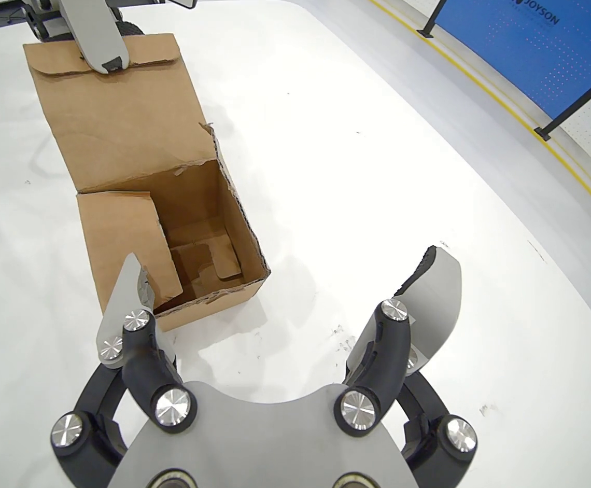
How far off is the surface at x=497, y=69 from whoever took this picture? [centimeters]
195.0 cm.
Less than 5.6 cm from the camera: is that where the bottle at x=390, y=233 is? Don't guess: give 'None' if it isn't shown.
None
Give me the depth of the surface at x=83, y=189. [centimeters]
12.4 cm.
